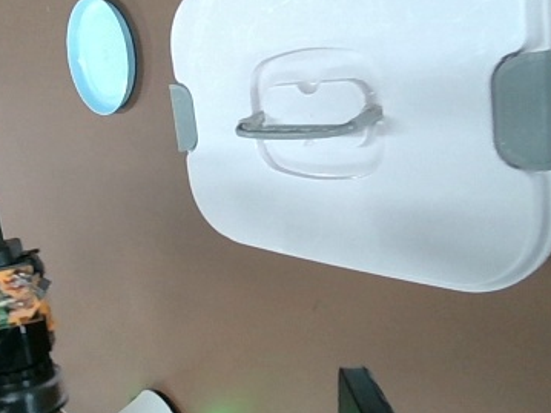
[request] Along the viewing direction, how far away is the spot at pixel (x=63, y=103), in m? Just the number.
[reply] 1.06
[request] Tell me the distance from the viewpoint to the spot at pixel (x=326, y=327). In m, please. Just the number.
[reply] 0.73
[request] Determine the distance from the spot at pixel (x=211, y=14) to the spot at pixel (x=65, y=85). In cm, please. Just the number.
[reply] 63
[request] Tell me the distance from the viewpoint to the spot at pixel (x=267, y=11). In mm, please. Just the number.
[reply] 449
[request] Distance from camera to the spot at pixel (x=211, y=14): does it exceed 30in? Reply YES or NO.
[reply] NO
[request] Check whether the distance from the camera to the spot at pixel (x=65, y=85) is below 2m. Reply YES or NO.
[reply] YES
